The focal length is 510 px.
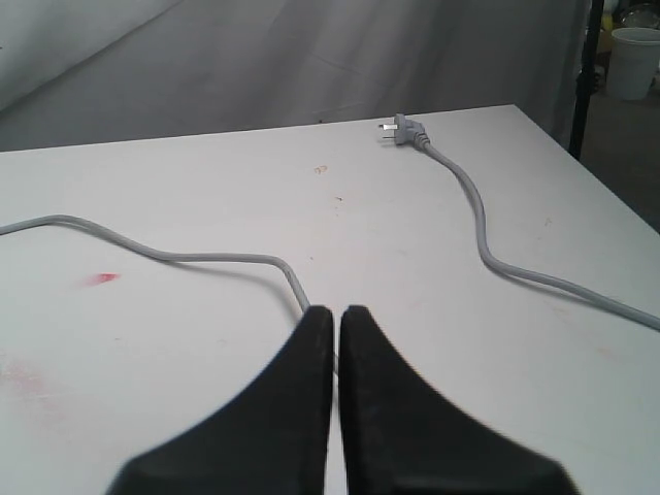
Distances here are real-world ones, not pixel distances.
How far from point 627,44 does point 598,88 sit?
0.24 metres

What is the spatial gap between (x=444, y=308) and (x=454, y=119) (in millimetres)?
356

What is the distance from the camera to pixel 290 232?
47.2cm

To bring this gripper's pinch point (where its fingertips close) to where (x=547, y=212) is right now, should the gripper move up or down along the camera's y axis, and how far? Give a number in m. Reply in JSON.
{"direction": "up", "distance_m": 0.045}

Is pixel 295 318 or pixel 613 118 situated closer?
pixel 295 318

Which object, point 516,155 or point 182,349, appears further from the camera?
point 516,155

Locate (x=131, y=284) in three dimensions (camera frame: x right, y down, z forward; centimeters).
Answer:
(-16.3, 4.9, 42.2)

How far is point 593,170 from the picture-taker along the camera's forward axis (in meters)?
2.05

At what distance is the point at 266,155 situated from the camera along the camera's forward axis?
0.61m

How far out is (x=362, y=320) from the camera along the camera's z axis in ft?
0.35

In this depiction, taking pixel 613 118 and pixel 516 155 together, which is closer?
pixel 516 155

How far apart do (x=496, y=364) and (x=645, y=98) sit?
280.5cm

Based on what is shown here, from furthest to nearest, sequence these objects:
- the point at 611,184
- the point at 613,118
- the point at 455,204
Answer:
the point at 613,118, the point at 611,184, the point at 455,204

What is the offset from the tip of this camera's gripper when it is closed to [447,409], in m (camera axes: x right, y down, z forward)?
(0.015, -0.007, -0.047)

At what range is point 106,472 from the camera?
0.29 meters

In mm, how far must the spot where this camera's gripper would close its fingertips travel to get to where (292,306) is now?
274

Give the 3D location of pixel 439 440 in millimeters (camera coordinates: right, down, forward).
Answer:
(14, 27, 63)

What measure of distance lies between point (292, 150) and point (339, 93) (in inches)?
15.26

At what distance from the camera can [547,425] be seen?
0.30 m

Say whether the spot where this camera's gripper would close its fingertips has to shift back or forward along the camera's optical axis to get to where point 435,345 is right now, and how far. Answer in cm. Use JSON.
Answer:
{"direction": "forward", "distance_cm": 23.1}

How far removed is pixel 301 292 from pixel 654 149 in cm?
227.9

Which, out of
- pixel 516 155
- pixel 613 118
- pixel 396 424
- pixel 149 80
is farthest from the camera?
pixel 613 118

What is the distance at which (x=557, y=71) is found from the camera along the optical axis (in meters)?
0.96

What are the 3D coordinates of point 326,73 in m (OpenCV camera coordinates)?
(-0.005, -0.281, 0.942)

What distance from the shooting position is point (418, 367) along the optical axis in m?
0.34

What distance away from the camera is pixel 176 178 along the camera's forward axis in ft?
1.87

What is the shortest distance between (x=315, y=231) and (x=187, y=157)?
0.760ft
